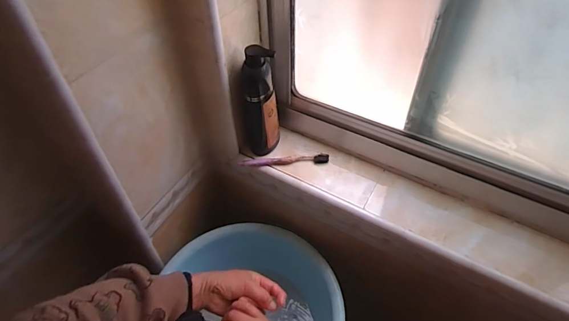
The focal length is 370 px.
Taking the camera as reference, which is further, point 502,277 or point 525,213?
point 525,213

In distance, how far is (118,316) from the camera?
1.534 feet

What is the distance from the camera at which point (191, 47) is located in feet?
2.071

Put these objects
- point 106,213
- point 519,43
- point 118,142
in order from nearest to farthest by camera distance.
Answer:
1. point 519,43
2. point 118,142
3. point 106,213

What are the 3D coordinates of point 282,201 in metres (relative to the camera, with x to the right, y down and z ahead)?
(-0.004, 0.088, 0.808)

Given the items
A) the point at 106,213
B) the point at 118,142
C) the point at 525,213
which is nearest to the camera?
the point at 118,142

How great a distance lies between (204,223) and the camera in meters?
0.878

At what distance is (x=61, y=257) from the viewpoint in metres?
0.749

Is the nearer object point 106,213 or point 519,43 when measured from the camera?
point 519,43

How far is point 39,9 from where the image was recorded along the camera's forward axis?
0.402 meters

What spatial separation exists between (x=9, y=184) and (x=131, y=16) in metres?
0.374

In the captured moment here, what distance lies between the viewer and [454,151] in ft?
2.158

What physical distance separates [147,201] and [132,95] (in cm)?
21.4

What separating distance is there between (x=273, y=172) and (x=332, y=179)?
11.7cm

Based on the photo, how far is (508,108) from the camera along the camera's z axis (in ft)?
1.827

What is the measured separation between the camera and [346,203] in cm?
68.8

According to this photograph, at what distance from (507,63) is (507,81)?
0.090 feet

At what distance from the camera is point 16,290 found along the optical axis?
27.56 inches

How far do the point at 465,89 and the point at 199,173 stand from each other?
538 mm

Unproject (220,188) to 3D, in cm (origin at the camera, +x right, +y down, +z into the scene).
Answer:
(-14.8, 6.4, 87.1)

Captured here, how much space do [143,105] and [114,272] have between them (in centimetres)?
25.3

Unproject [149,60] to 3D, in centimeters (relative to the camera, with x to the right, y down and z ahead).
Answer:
(-20.7, -15.4, 57.5)

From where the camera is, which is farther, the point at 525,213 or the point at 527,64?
the point at 525,213
